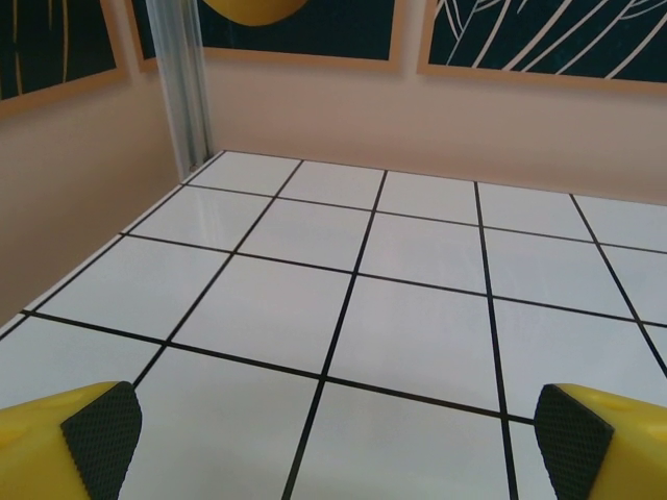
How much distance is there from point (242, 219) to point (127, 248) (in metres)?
0.10

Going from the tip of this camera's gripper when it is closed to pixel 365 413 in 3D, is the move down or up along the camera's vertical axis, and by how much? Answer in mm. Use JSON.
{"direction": "down", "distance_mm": 51}

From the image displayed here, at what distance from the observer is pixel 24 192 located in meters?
0.31

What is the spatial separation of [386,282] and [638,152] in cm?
33.5

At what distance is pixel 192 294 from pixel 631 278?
33.7 cm

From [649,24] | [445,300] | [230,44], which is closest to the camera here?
[445,300]

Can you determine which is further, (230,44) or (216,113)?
(216,113)

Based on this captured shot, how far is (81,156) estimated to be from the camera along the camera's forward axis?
35.9cm

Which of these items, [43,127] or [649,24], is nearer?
[43,127]

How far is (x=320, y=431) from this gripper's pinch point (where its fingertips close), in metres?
0.13

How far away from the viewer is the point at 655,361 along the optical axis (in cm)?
25.3

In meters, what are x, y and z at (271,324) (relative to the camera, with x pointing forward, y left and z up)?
(0.271, 0.039, -0.047)

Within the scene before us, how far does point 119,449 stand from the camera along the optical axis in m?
0.09

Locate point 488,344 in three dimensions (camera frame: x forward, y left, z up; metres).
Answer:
(0.261, -0.100, -0.058)

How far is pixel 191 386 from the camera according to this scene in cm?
22.9

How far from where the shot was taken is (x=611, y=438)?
7.0cm

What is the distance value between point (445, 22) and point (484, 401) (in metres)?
0.36

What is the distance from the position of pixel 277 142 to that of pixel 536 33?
299 mm

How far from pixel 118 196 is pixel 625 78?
51.0 cm

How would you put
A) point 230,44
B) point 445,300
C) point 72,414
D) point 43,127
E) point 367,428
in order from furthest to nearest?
1. point 230,44
2. point 43,127
3. point 445,300
4. point 367,428
5. point 72,414

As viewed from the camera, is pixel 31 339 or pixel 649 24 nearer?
pixel 31 339

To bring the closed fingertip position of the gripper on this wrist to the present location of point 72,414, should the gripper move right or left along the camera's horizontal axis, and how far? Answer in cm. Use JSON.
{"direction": "left", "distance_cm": 4.9}

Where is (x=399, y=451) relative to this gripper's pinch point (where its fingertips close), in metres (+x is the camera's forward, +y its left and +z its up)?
(0.108, -0.032, -0.064)

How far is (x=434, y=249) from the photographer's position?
1.141 ft

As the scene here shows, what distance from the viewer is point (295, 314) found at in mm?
280

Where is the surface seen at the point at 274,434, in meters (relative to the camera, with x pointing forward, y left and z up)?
(0.207, 0.029, -0.092)

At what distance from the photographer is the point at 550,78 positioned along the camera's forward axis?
413 mm
